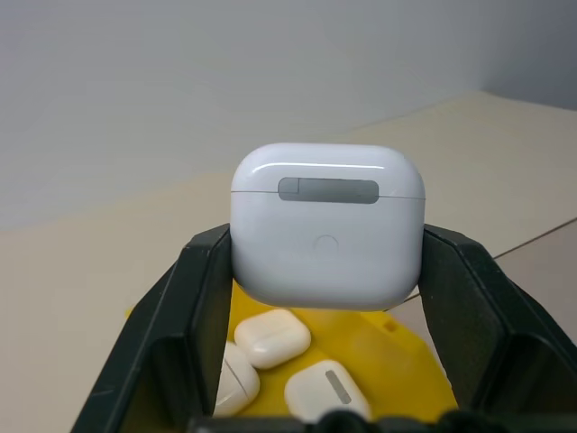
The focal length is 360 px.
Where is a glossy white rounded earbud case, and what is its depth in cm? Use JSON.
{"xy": [327, 216], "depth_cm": 8.7}
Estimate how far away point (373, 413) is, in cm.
20.4
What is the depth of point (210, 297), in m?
0.07
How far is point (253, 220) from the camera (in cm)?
8.9
